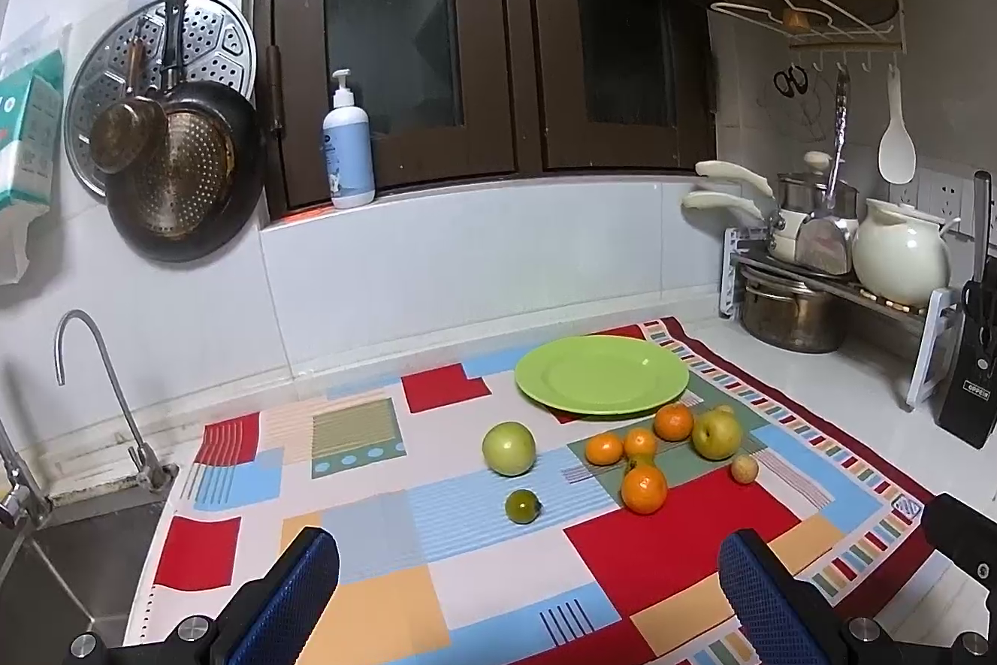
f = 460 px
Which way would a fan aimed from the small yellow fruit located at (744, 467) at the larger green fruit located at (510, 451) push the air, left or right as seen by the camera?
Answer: left
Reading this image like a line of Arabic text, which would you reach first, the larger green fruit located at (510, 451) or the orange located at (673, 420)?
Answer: the orange
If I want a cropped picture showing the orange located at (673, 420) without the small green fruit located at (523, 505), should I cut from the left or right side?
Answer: left
